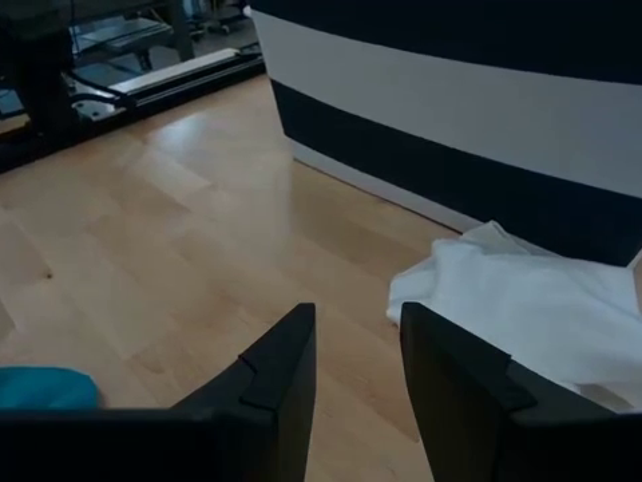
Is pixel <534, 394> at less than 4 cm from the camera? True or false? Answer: False.
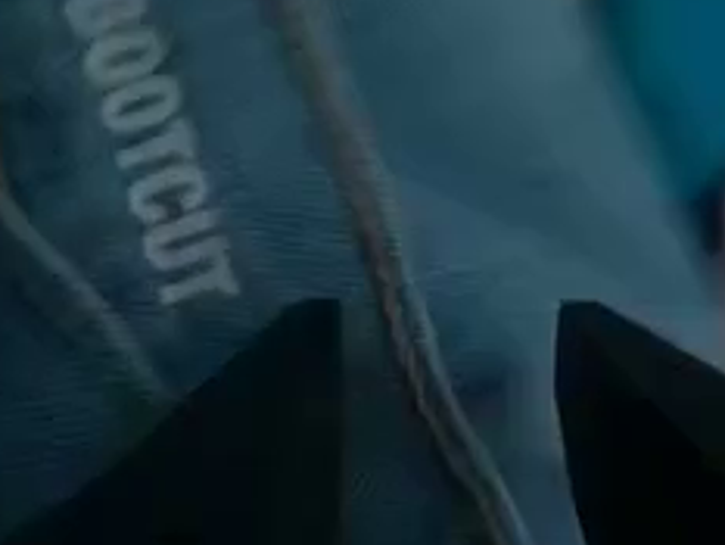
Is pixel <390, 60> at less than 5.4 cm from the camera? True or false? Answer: False.
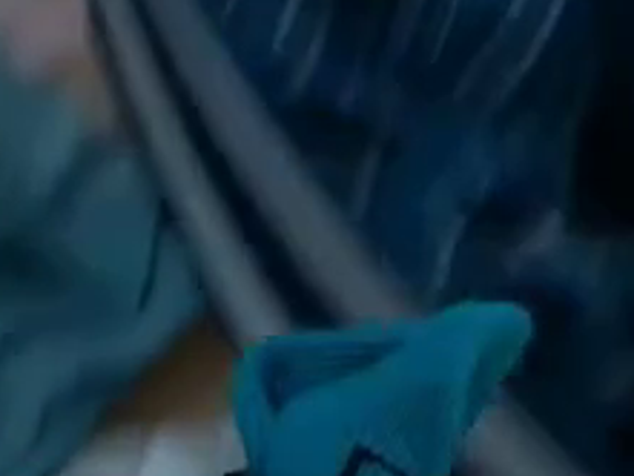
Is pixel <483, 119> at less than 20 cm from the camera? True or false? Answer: False.
